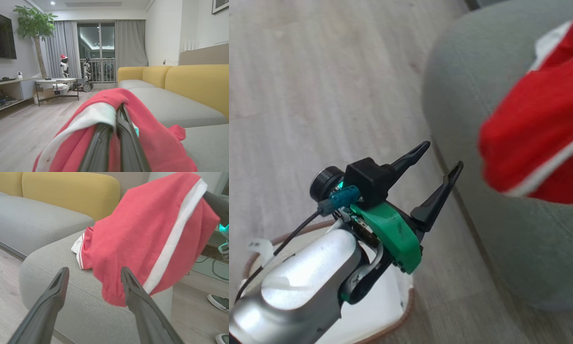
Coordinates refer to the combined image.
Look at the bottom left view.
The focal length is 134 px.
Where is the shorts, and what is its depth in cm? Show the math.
Location: (142, 234)
Endpoints: (100, 280), (204, 192)
Span in the image = sqrt((204 - 100)^2 + (280 - 192)^2) = 136 px
Real span ≈ 16.4 cm
Depth = focal length * real span / span in the image = 134 * 16.4 / 136 = 16.2 cm
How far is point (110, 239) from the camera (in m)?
0.172
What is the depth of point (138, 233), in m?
0.164
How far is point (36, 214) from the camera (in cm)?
94.4
